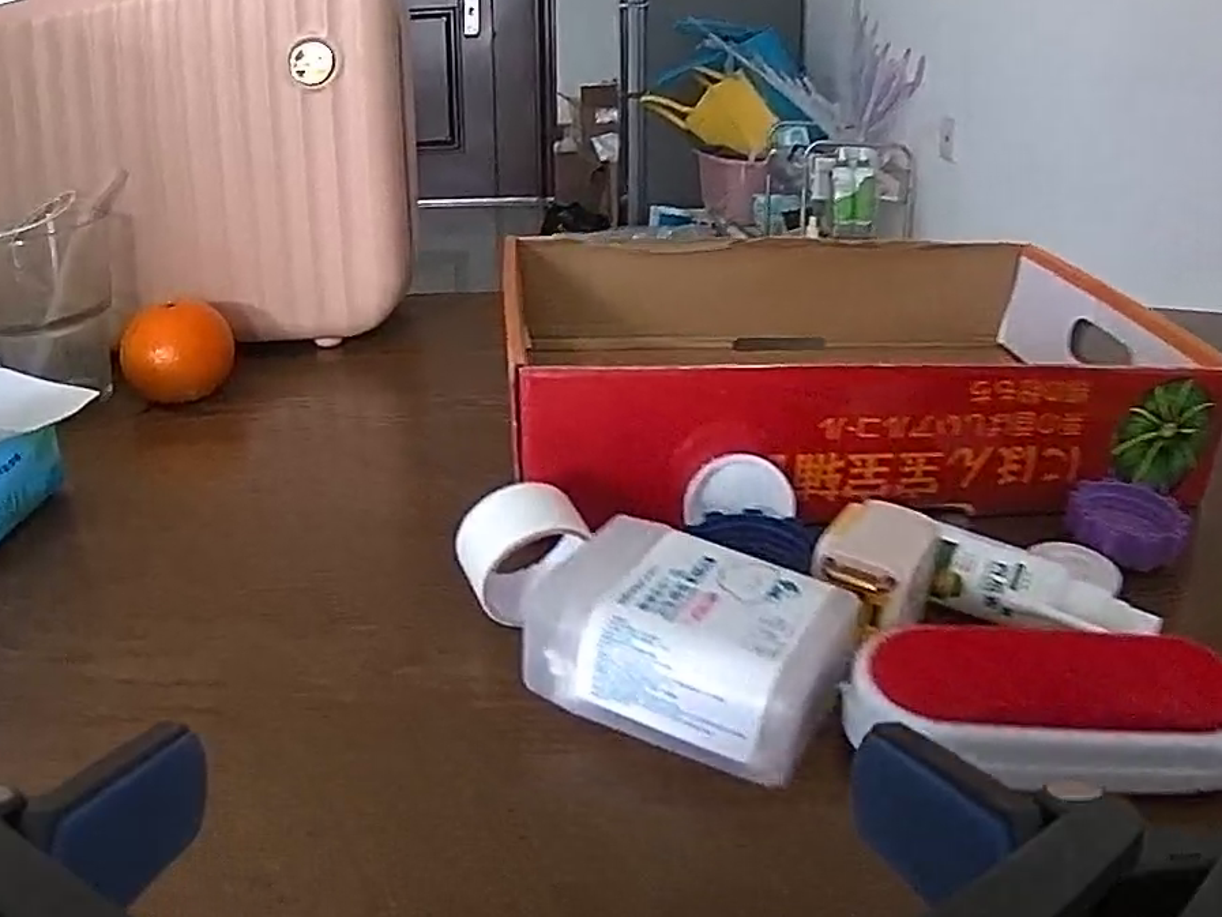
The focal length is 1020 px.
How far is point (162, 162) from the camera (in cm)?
55.5
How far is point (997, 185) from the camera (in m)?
1.677
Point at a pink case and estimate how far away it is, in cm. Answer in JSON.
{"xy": [188, 134], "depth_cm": 54.9}
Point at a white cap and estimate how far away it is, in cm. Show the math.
Pixel: (739, 488)
Edge pixels: (685, 493), (791, 483)
Size in the image = √((791 − 685)² + (493 − 483)²) = 106 px
True size ≈ 4.1 cm
Distance = focal length × true size ÷ size in the image = 1020 × 4.1 ÷ 106 = 39.5 cm
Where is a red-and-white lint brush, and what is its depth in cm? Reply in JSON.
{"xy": [1087, 699], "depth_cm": 25.9}
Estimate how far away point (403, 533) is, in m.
0.418
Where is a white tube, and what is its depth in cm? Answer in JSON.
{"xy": [1019, 590], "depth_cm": 32.3}
